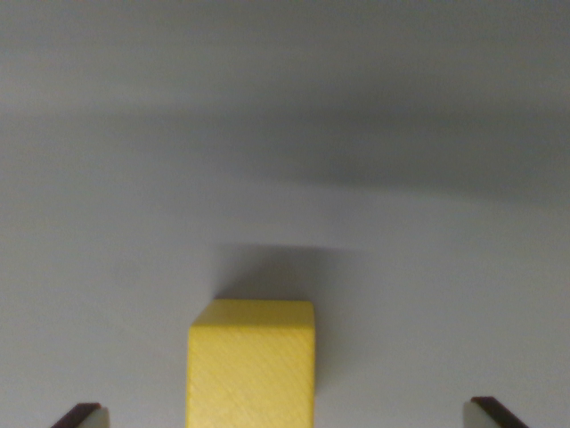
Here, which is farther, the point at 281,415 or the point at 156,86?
the point at 156,86

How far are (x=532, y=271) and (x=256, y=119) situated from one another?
5.02 inches

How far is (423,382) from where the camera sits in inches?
8.93

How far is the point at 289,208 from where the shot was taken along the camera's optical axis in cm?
22.3

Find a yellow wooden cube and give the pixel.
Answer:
[250, 365]

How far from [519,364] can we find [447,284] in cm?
4.4

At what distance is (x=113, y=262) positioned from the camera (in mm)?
227

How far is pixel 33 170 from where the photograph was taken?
225mm

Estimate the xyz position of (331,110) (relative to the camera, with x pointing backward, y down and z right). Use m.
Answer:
(-0.219, -0.044, 0.017)

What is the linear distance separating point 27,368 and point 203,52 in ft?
0.497

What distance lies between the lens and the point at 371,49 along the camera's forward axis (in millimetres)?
216

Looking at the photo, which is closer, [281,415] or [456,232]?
[281,415]

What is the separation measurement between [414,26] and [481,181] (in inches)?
2.62

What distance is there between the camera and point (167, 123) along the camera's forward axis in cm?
22.1

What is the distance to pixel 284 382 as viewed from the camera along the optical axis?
0.186 meters

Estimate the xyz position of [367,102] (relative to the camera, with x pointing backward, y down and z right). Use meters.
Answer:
(-0.218, -0.047, 0.031)

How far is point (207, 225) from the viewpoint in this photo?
22.5 centimetres

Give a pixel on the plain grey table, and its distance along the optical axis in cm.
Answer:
[285, 134], 22.0 cm
